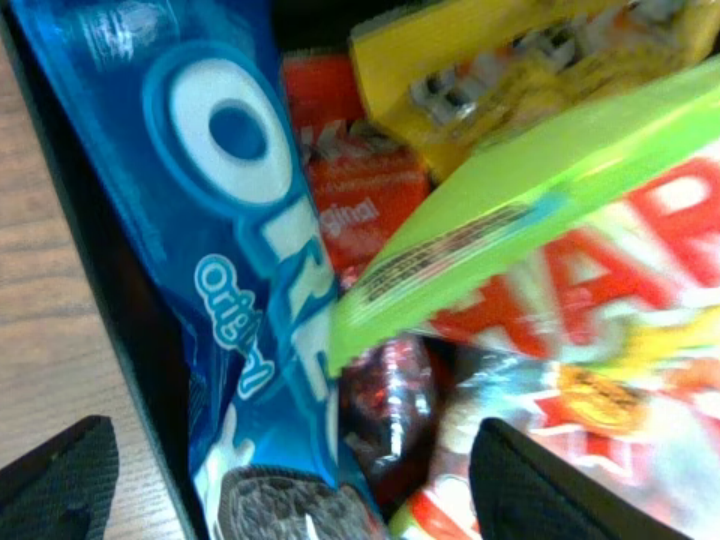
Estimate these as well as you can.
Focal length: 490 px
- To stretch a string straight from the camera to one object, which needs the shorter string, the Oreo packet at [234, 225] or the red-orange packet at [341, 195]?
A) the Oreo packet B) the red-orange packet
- A
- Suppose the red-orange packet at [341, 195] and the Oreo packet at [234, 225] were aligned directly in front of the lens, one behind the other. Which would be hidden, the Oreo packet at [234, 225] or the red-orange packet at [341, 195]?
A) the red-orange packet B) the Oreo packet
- A
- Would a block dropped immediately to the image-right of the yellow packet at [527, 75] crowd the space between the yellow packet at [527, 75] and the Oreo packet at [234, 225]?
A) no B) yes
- A
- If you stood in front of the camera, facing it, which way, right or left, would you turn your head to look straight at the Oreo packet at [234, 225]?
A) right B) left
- A
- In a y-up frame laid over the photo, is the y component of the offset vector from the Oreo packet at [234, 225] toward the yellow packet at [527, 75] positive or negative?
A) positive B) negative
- A
